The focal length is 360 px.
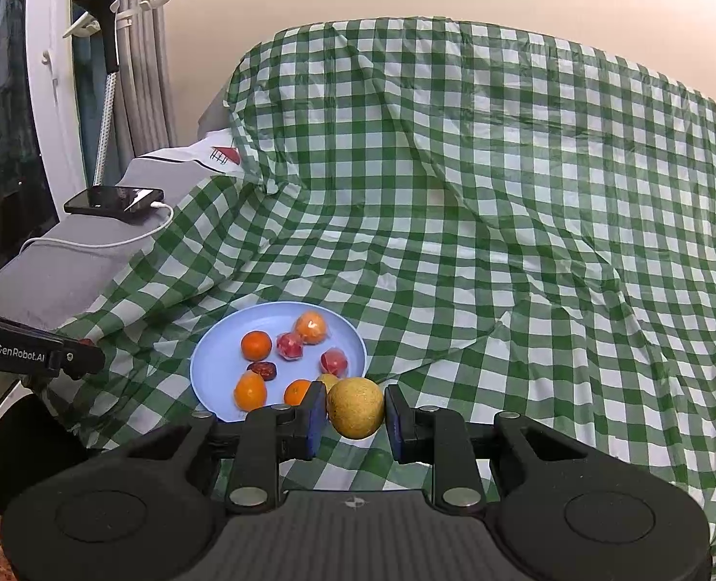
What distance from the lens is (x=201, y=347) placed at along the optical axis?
39.8cm

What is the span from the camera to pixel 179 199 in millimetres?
488

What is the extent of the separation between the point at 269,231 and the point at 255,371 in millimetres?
347

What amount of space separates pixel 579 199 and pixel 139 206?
74.4 centimetres

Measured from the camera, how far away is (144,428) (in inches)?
12.38

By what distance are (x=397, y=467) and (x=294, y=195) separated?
584mm

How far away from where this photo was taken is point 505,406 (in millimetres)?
357

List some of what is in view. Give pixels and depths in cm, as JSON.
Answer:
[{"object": "round yellow fruit", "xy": [355, 407], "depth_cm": 12.7}, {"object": "plate", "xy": [214, 364], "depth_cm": 39.5}]

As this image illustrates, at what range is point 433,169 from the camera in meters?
0.625

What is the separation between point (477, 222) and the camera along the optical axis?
0.631m

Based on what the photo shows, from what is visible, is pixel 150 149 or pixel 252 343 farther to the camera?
pixel 150 149

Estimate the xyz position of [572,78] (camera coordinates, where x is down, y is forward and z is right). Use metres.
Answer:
(-0.442, 0.551, 0.439)

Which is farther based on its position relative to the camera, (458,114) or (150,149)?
(150,149)

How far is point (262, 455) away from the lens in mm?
70

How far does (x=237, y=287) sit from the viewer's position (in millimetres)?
539

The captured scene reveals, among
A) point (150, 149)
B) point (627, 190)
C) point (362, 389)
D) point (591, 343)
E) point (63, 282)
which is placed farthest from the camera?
point (150, 149)

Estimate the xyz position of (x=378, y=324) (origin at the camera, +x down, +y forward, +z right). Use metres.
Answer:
(0.045, 0.477, 0.027)

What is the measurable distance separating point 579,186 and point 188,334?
2.391 feet
